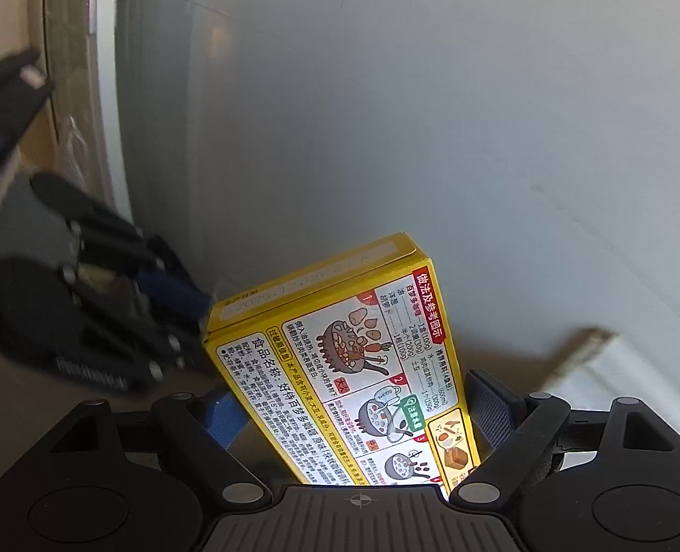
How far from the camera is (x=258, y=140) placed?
1.479 ft

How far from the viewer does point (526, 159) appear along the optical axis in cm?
23.1

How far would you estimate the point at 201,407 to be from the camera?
0.320 feet

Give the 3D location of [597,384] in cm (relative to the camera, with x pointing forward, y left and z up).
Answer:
(23.7, -18.2, -7.7)

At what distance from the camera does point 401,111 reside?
287 mm

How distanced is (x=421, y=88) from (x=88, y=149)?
3.072 ft

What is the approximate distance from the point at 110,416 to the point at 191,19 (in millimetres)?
570

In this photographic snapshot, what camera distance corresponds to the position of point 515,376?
1.027 ft

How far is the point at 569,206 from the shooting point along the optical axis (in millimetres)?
222

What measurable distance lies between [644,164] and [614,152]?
0.064ft

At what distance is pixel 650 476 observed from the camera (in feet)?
0.16

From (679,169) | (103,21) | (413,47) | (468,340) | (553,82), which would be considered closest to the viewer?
(679,169)

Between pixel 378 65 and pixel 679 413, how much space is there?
34.3 cm

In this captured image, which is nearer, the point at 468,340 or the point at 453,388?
the point at 453,388

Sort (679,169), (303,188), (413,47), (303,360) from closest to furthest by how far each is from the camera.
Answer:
(303,360) → (679,169) → (413,47) → (303,188)

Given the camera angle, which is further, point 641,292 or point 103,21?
point 103,21

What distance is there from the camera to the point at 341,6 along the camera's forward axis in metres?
0.28

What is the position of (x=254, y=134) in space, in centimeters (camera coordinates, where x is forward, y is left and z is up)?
(45.1, 10.2, 16.7)

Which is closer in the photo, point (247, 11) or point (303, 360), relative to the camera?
point (303, 360)

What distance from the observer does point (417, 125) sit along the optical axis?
282 mm

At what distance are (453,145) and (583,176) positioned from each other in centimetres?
9.6

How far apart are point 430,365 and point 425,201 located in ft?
0.72

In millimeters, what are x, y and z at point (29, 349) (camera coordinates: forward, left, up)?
(126, 125, -28)
